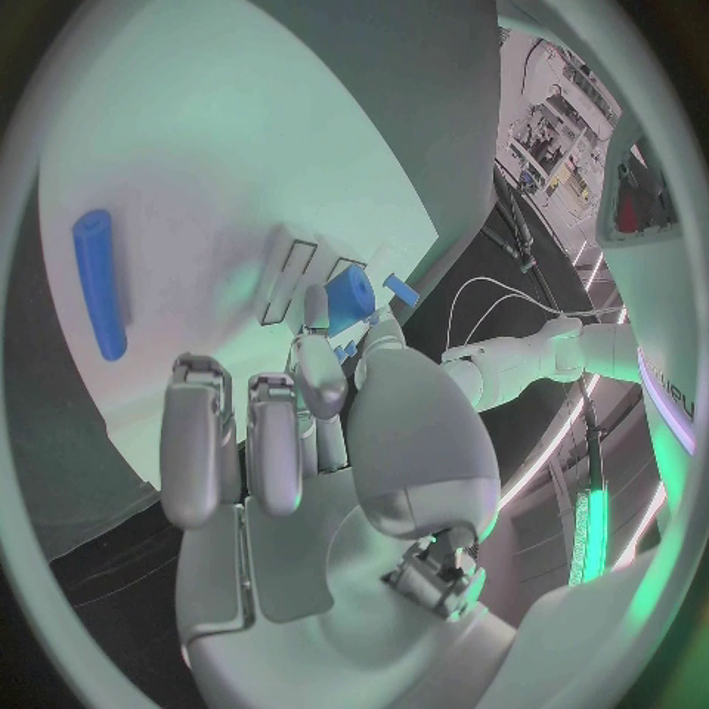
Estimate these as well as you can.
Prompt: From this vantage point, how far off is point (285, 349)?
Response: ~0.198 metres

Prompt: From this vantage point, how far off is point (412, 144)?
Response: ~0.108 metres

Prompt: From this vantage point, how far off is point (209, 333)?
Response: ~0.110 metres

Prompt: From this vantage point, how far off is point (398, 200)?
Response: ~0.146 metres

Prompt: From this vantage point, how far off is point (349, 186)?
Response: ~0.106 metres

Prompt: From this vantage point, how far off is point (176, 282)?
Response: ~0.072 metres

